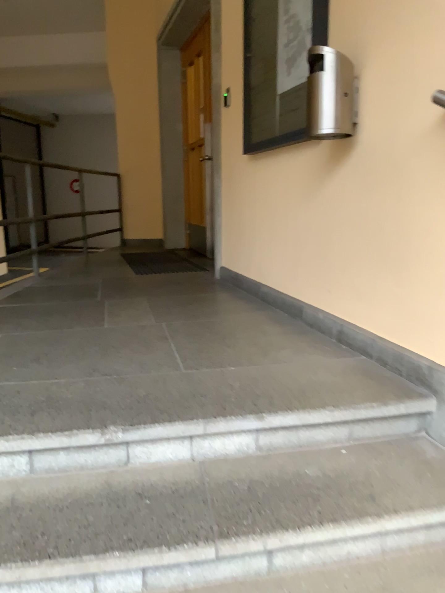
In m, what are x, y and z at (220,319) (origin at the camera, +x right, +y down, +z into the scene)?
(-0.01, 0.15, 2.59)

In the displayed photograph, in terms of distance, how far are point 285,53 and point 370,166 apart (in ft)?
3.12

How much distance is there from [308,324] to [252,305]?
589 mm

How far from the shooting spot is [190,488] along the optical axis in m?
1.34

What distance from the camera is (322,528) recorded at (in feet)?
3.91

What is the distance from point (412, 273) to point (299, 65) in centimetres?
124

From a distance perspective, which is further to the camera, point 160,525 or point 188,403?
point 188,403

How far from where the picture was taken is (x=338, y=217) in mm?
2162

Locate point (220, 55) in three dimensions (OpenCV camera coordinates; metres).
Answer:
(-0.01, -1.67, 3.53)

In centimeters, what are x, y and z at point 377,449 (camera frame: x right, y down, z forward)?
(48, 49, 153)

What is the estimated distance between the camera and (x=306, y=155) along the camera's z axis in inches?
95.7

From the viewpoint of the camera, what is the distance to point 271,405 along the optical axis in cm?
152

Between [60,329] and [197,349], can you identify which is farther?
[60,329]

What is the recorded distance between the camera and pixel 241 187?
3506mm

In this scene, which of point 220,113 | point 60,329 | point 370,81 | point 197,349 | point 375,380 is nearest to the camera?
point 375,380

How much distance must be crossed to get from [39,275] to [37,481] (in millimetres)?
2907

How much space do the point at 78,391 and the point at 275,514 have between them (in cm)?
77

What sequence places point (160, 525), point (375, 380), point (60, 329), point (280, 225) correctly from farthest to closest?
point (280, 225) > point (60, 329) > point (375, 380) > point (160, 525)

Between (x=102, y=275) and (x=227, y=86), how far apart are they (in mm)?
1736

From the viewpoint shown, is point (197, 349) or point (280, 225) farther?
point (280, 225)

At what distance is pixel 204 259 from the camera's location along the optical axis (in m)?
4.98

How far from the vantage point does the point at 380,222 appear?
73.1 inches

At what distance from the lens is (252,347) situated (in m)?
2.11
